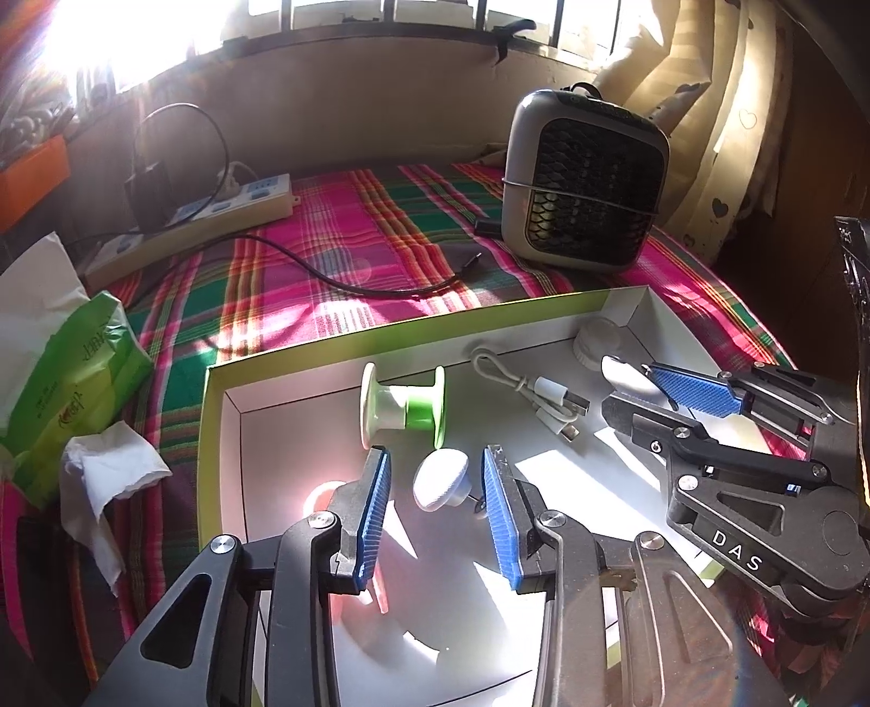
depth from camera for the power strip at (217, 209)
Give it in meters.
0.25 meters
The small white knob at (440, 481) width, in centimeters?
2 centimeters
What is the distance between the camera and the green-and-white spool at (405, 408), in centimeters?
12 centimeters
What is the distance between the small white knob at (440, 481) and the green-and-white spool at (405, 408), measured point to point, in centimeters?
3 centimeters
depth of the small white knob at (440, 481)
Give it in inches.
4 inches
